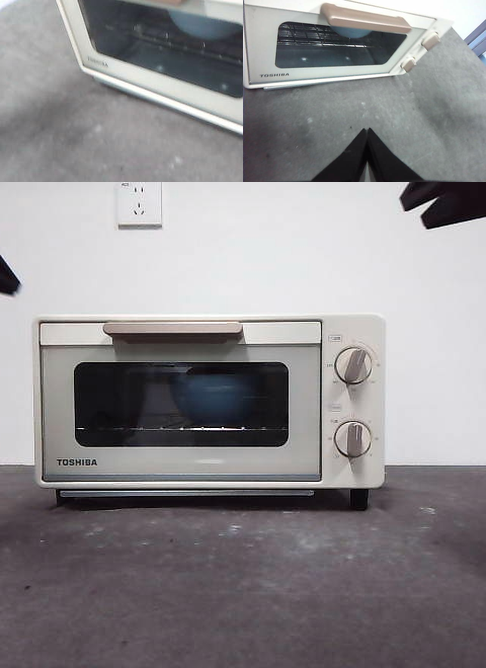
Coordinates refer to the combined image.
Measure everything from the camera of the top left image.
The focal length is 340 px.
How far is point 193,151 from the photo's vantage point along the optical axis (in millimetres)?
400

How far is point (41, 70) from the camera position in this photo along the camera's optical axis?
23.64 inches

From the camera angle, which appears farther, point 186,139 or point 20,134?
point 20,134

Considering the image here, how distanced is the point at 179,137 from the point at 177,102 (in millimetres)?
44

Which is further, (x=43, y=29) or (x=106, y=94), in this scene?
(x=43, y=29)

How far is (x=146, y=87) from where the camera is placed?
1.472ft

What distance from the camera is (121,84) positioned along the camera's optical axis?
1.565ft

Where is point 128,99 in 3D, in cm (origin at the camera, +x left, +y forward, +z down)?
(-1.0, 49.7, 1.2)

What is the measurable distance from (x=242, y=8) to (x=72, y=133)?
0.27 meters

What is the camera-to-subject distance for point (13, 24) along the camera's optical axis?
0.76 metres

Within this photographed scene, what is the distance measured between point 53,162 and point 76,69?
19.9cm

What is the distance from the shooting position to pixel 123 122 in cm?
46.1

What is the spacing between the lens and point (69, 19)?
1.519 feet

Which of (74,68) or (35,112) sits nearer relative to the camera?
(35,112)

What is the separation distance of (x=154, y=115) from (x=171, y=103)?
0.04 metres

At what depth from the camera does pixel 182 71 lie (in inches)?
15.33

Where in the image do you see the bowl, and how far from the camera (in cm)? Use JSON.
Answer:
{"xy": [205, 25], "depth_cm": 33.0}

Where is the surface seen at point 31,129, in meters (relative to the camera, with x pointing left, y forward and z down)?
(0.129, 0.487, 0.055)
